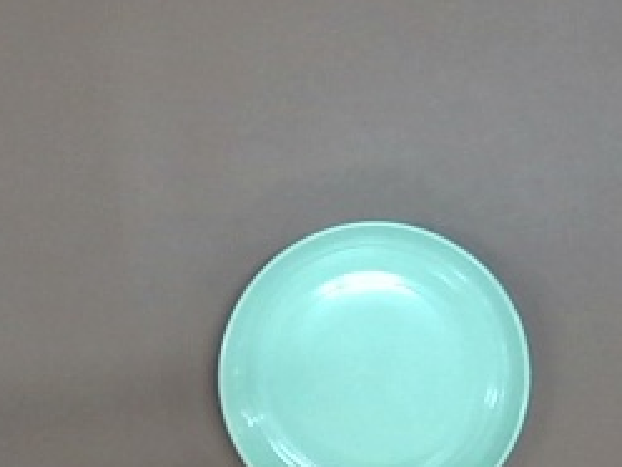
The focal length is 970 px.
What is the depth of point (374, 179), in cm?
63.9
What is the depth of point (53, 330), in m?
0.642
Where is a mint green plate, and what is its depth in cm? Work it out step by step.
Location: (372, 355)
Endpoints: (219, 376), (527, 376)
Size in the image = 527 − 219 = 308 px
Physical size ≈ 19.8 cm
Distance from the camera = focal length × physical size / size in the image = 970 × 19.8 / 308 = 62.4 cm
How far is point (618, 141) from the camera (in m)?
0.637
